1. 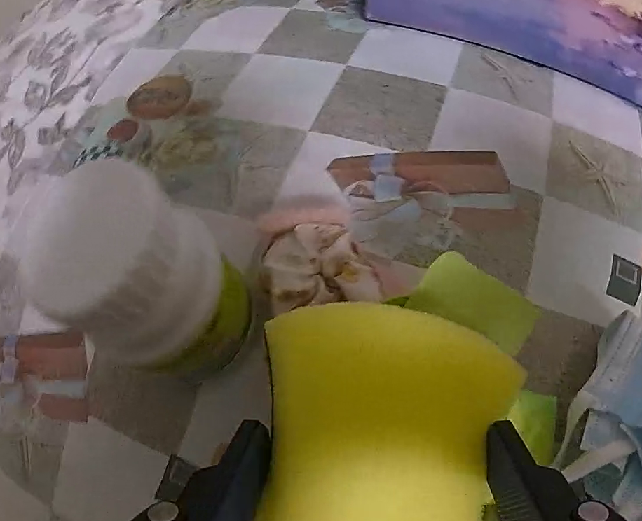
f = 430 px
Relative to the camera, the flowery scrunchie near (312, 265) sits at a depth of 17.7 cm.
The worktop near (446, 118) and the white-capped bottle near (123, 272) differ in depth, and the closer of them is the white-capped bottle.
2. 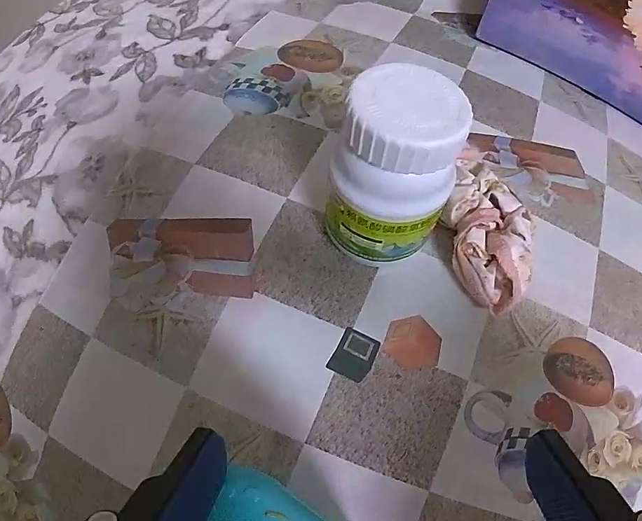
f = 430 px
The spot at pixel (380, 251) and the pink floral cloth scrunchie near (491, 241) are 6.1 cm apart.
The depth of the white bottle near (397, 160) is 15.3 cm.
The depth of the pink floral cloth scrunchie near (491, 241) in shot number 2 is 21.4 cm.
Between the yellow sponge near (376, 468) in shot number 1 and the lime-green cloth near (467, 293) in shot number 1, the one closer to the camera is the yellow sponge.
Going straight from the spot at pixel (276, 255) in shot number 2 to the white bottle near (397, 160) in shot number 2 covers 10.3 cm.
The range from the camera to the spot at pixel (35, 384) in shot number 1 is 19.5 cm.
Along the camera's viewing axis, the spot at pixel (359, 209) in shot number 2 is 18.4 cm out.
